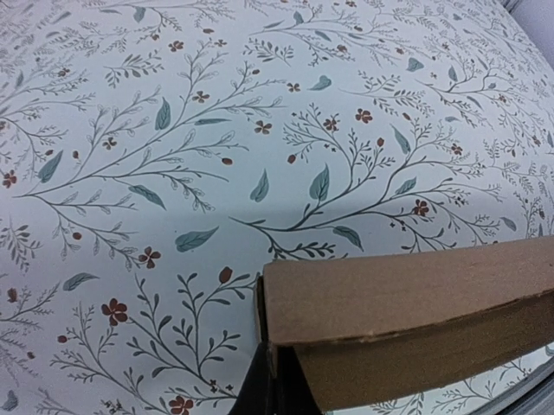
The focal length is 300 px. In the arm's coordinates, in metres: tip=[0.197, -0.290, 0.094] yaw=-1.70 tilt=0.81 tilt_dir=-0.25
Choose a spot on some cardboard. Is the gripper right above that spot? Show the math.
Cardboard: at (382, 328)
Where the gripper would land: (256, 334)
Offset right in the image ≈ 0.024 m
Offset up in the image ≈ 0.009 m
Image right, in the arm's axes = (cos(yaw), sin(yaw)) = (cos(-1.70), sin(-1.70)) = (-0.129, -0.992)
Image up, in the arm's axes = (-sin(yaw), cos(yaw)) = (0.992, -0.129)
Move = offset right × image right + offset up × image up = 0.024 × (-0.129, -0.992) + 0.009 × (0.992, -0.129) = (0.006, -0.025) m
New position = tip + move = (0.197, -0.290) + (0.006, -0.025) = (0.203, -0.315) m
Length of the move = √(0.006² + (-0.025)²) = 0.026 m
Lined up (within 0.02 m)? 0.026 ≥ 0.02, so no
